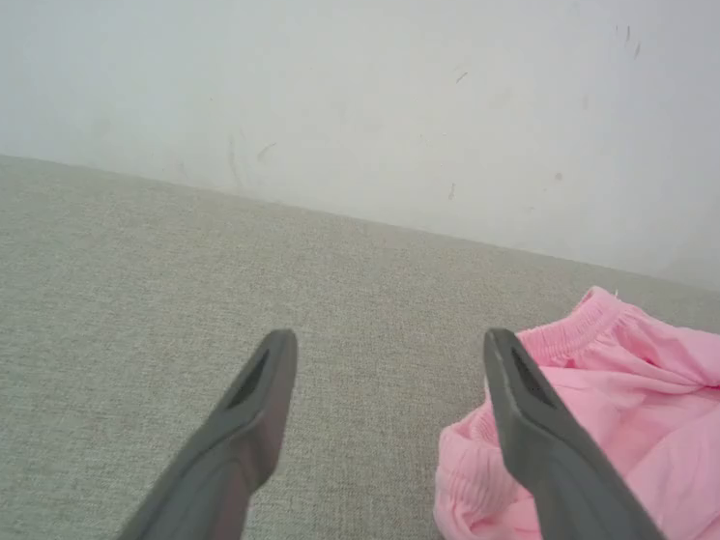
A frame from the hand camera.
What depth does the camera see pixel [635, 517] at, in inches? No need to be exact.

2

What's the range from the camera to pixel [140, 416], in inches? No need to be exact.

8

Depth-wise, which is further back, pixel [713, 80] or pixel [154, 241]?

pixel [713, 80]

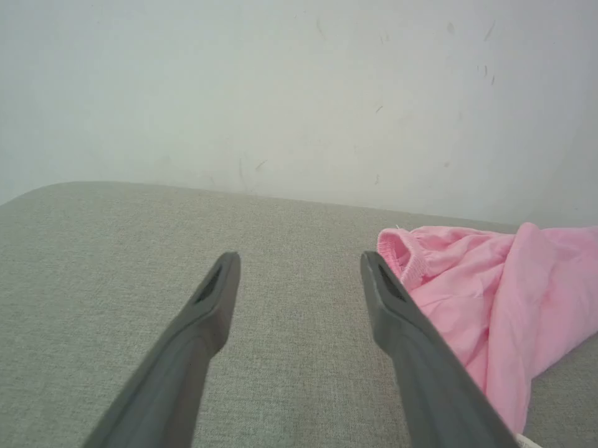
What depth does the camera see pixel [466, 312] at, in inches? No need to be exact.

9

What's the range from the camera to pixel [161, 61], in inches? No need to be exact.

20

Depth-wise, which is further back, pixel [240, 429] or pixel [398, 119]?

pixel [398, 119]

